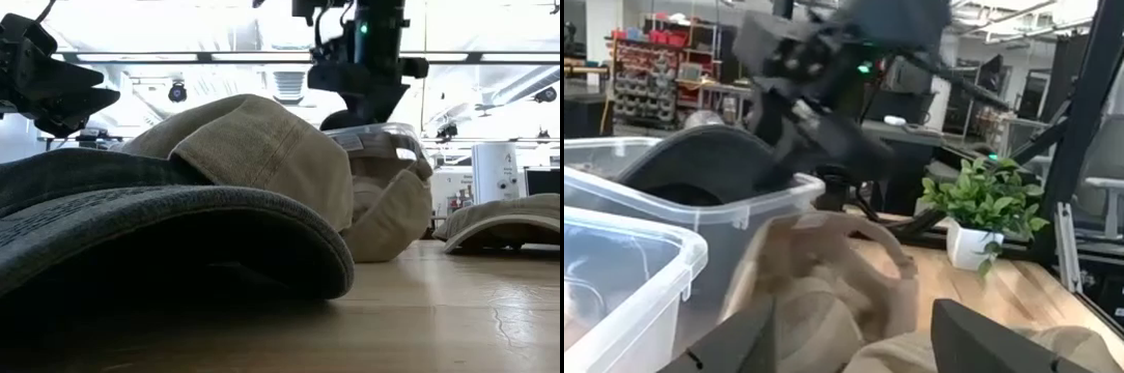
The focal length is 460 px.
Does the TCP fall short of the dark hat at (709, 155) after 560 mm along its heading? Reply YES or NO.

NO

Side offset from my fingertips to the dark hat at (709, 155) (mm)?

left: 113 mm

